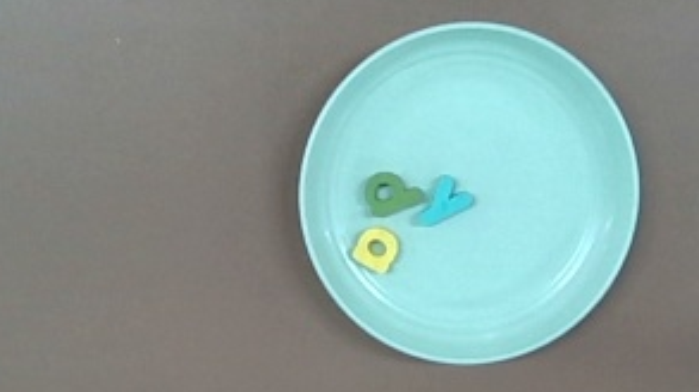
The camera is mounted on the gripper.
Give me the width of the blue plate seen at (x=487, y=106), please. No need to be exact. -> About 8 inches, judging by the image.
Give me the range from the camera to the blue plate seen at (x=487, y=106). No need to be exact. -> Around 22 inches.
